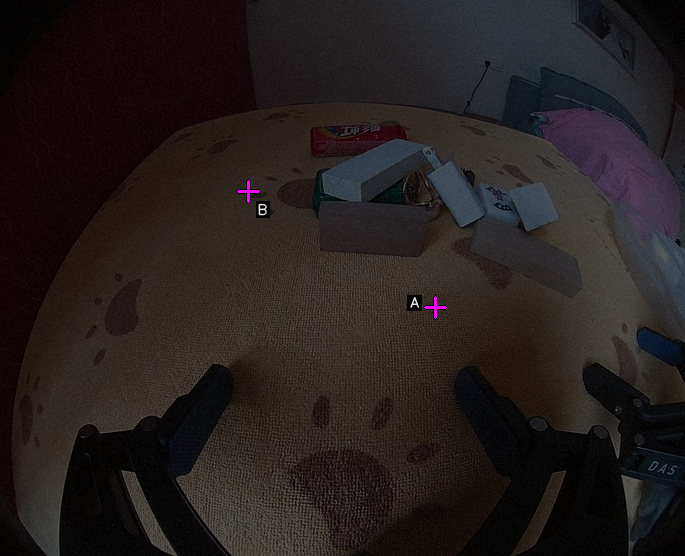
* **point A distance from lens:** 5 inches.
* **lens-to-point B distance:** 8 inches.
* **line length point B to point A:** 7 inches.
